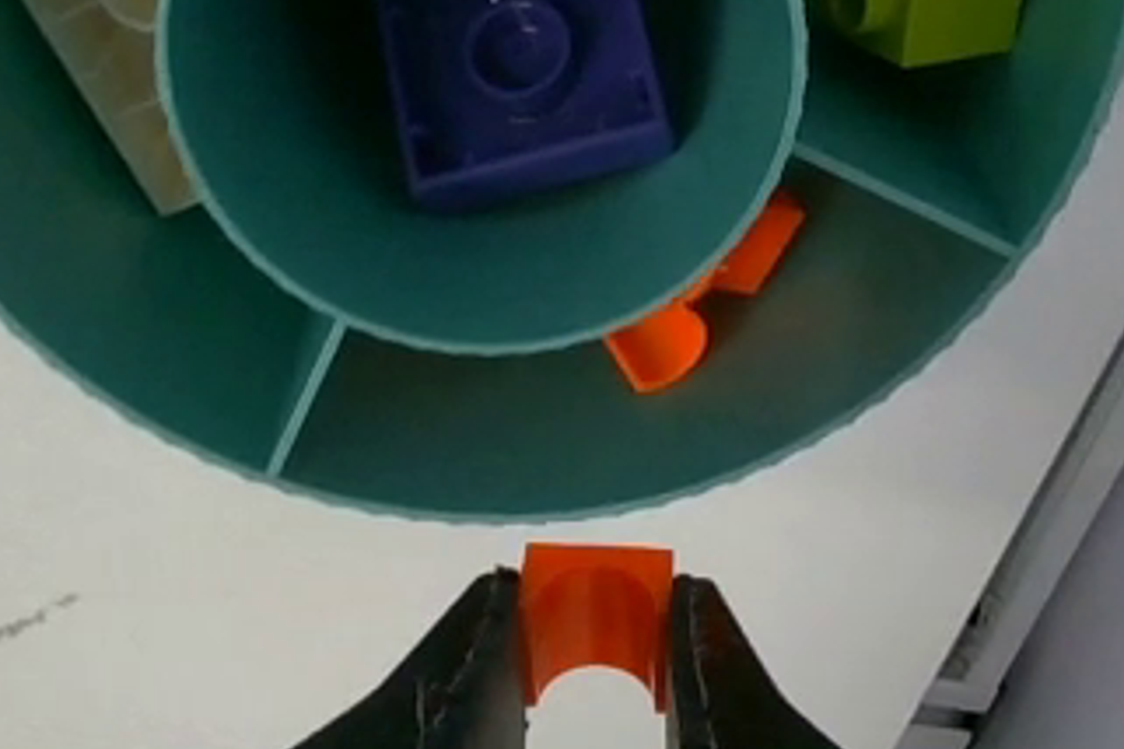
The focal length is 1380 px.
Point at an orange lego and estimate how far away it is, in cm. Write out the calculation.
Pixel: (660, 348)
Edges: (623, 376), (799, 226)
Apparent size = sqrt((799 - 623)^2 + (376 - 226)^2) = 231 px
Physical size ≈ 3.6 cm
Distance = focal length * physical size / apparent size = 1380 * 3.6 / 231 = 21.5 cm
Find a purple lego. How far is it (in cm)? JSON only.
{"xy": [519, 61], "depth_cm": 16.9}
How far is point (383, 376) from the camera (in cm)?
21.1
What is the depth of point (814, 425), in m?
0.190
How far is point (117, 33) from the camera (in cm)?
19.7
